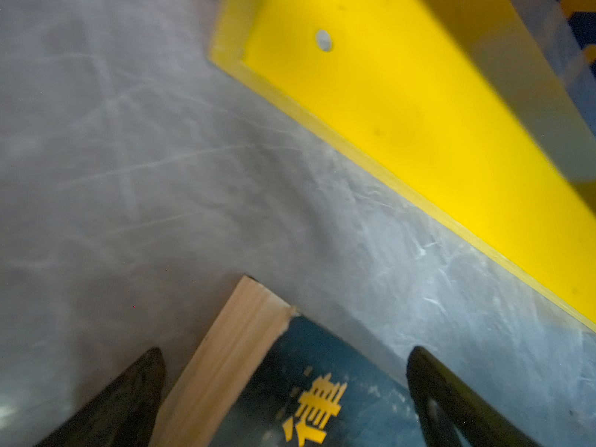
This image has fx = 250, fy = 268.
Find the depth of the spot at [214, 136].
108 millimetres

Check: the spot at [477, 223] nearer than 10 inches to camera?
yes

